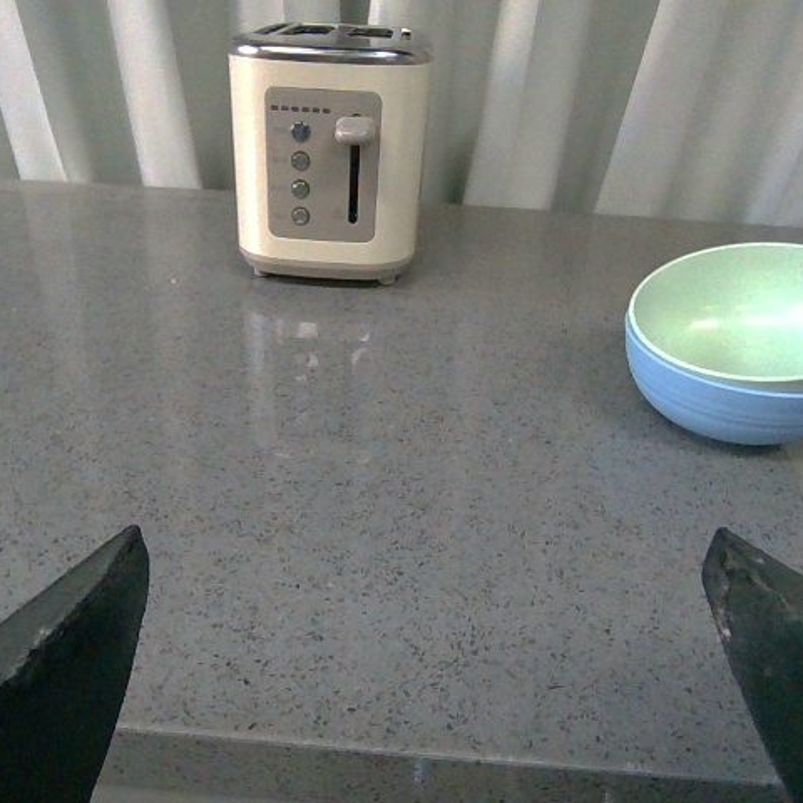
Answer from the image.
Is it a move to the right to line the TCP up with the blue bowl @ (731, 414)?
Answer:
Yes.
On which side, left or right, of the fingers is the green bowl @ (768, 317)? Answer in a sentence.
Answer:
I'd say right.
Compute the distance along the gripper's forward axis from the finger tips to the blue bowl @ (731, 414). Tell me briefly.
Answer:
22.8 centimetres more.
How far in the gripper's pointing direction does the green bowl @ (768, 317) lie beyond the fingertips? Tell me briefly.
Answer:
Roughly 32.4 centimetres ahead of the tips.
